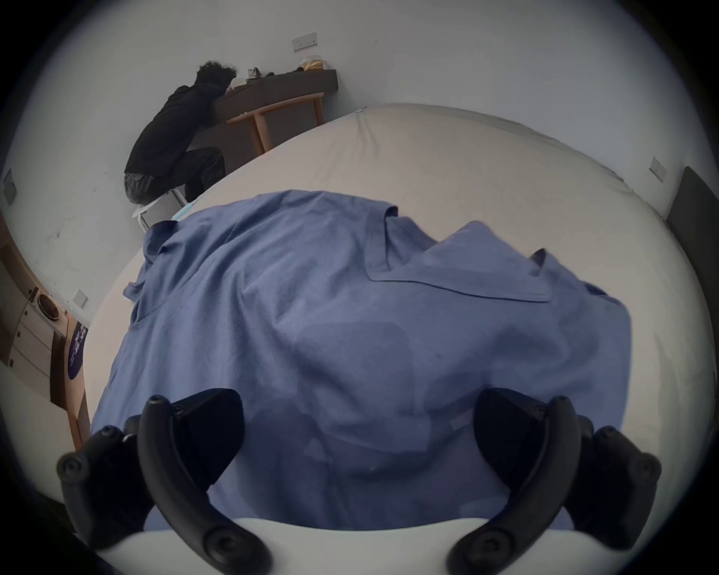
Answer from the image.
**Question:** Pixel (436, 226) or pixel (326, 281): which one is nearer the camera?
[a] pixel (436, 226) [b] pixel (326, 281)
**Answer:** [b]

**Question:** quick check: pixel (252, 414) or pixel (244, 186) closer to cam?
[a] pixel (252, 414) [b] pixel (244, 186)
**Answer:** [a]

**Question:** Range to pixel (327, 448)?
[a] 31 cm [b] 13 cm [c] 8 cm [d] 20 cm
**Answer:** [c]

